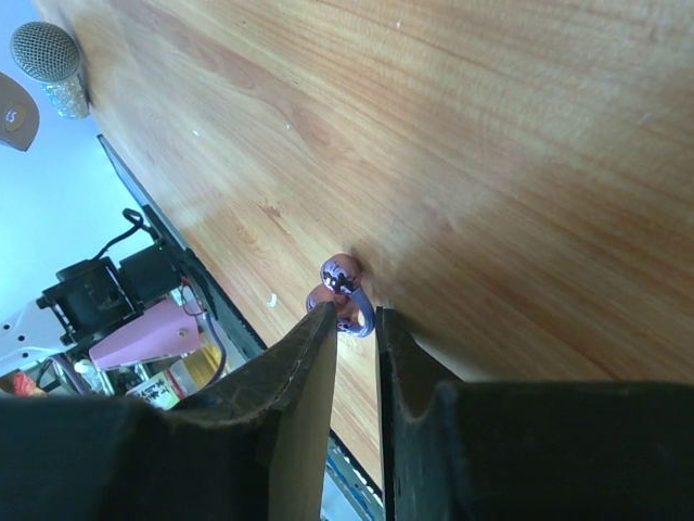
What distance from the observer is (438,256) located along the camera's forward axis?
108 millimetres

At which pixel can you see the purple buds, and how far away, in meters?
(341, 275), 0.149 meters

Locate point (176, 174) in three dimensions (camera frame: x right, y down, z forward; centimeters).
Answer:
(-12.4, -6.3, 34.5)

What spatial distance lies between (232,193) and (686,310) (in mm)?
209

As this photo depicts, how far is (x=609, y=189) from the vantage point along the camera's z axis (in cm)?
6.3

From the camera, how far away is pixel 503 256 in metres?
0.089

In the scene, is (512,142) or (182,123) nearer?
(512,142)

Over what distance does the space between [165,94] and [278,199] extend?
0.385 feet

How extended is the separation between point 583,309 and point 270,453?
0.056 metres

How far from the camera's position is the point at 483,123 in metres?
0.076

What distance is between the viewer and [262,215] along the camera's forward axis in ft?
0.699

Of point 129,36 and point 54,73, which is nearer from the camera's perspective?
point 129,36

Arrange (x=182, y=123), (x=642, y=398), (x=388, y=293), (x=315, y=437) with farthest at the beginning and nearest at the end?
(x=182, y=123) → (x=388, y=293) → (x=315, y=437) → (x=642, y=398)

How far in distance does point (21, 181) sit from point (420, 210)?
82.9 centimetres

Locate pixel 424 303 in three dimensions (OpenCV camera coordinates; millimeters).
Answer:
(21, 12, 126)

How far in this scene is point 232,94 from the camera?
0.550 feet

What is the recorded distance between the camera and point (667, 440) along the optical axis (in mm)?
31

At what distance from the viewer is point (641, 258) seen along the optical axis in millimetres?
64
